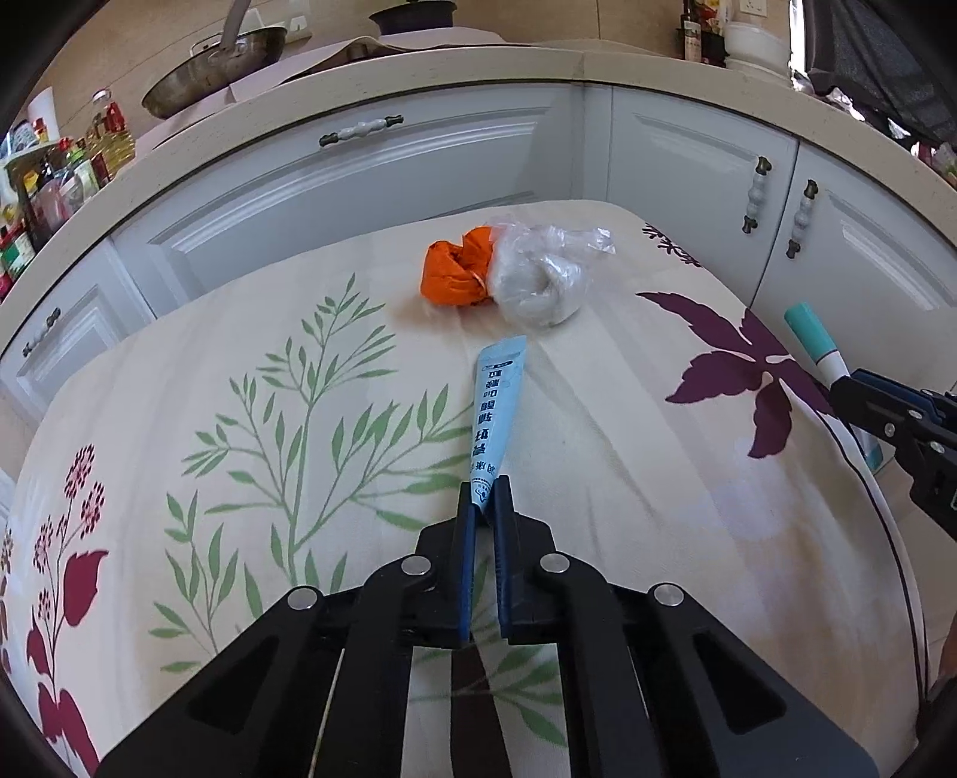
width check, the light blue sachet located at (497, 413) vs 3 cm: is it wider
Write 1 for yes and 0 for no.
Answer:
0
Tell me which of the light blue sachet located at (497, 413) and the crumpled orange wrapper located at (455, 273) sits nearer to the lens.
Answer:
Pretty sure it's the light blue sachet.
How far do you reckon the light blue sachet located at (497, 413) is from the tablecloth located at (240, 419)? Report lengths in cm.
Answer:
I'd say 13.6 cm.
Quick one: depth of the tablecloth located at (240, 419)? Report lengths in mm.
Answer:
162 mm.
